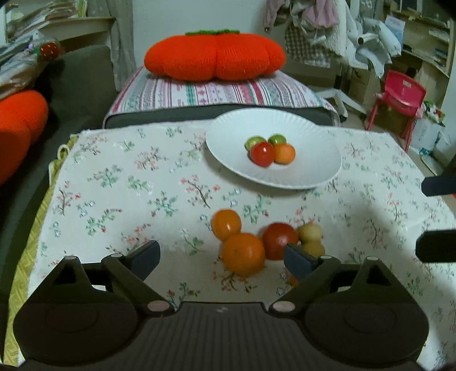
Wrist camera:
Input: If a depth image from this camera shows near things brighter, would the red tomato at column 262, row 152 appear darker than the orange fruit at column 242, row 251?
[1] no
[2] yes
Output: 2
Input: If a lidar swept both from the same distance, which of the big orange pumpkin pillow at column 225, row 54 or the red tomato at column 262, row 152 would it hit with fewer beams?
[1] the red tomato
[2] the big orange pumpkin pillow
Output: 1
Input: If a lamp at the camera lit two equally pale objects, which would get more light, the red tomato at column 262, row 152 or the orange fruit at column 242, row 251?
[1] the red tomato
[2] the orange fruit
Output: 2
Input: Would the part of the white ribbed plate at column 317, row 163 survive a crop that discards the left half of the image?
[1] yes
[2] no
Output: 1
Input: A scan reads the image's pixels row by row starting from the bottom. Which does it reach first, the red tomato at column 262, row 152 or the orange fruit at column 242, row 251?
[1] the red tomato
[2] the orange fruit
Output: 2
